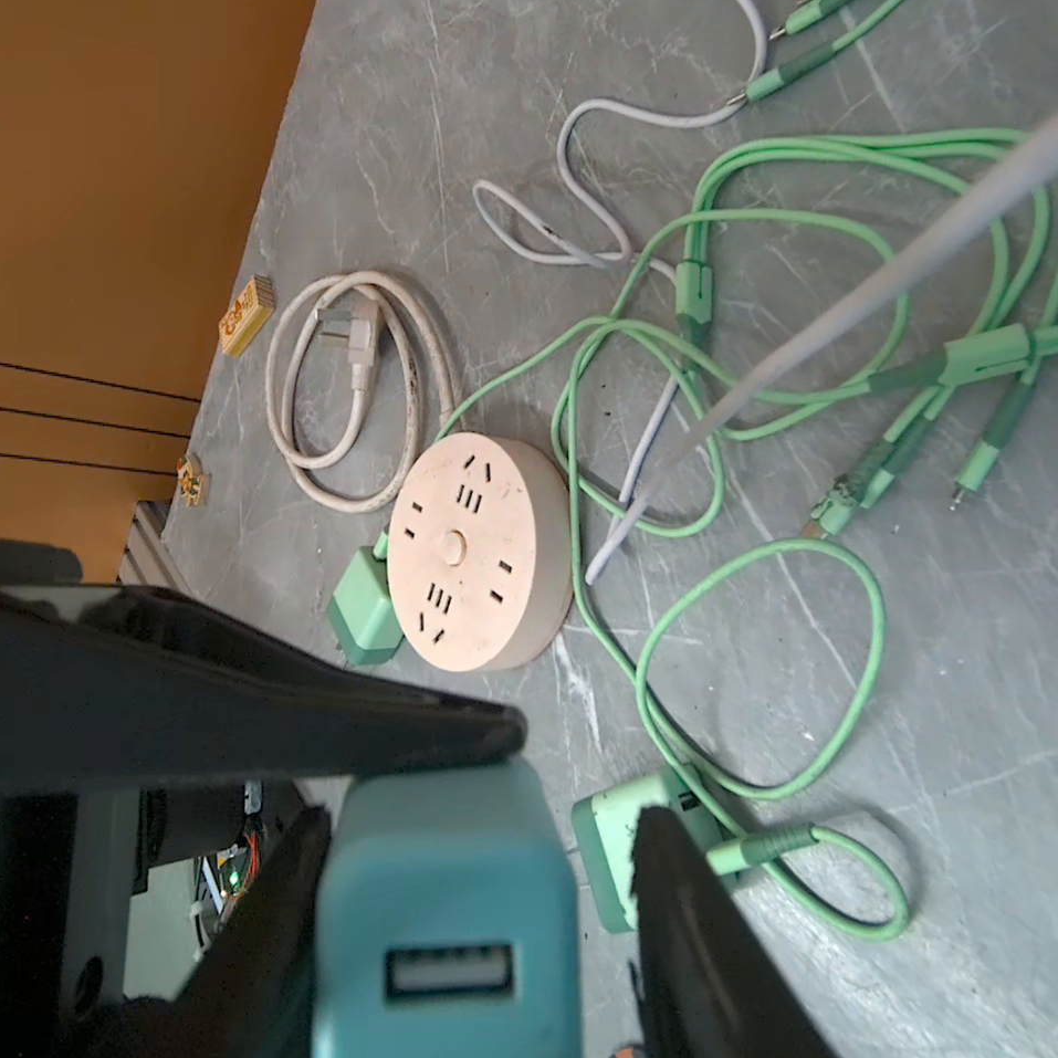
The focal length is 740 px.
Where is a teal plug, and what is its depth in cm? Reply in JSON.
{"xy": [437, 847], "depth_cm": 7.4}
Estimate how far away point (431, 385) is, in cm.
41.4
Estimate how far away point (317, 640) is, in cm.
46.1
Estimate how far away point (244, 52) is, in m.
0.61
